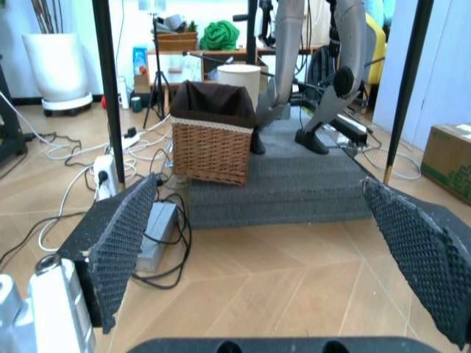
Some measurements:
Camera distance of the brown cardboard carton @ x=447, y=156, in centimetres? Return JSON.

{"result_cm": 116.7}

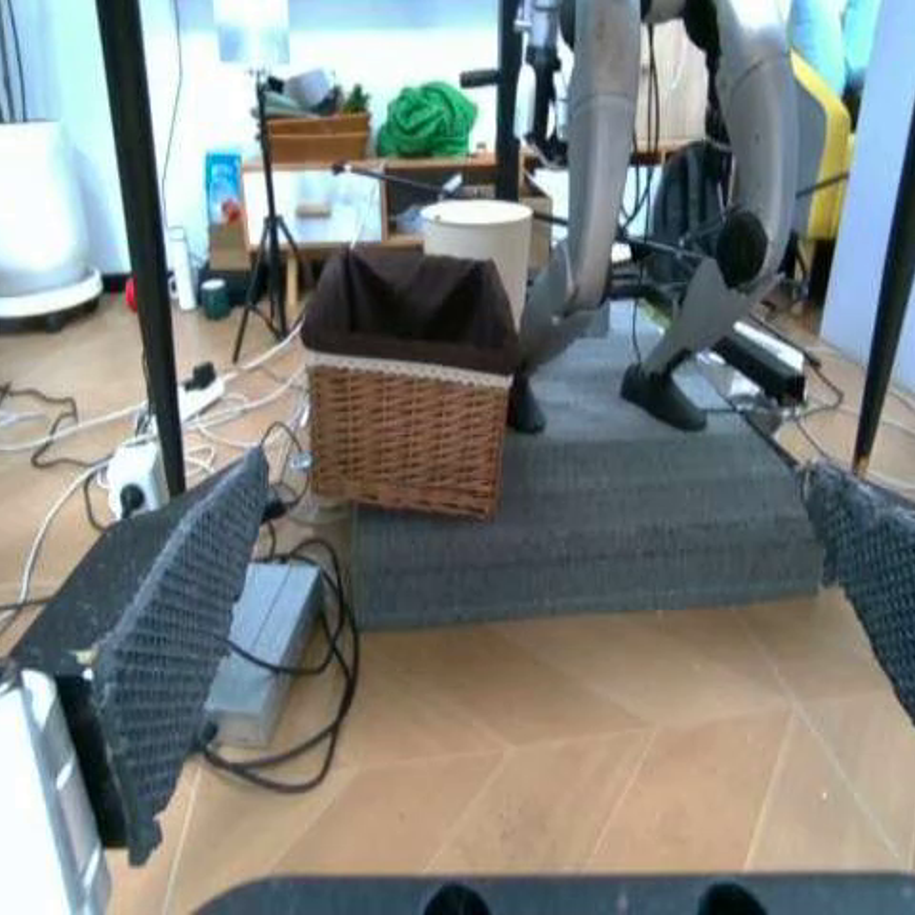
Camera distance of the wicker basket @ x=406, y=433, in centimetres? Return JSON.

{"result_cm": 93.8}

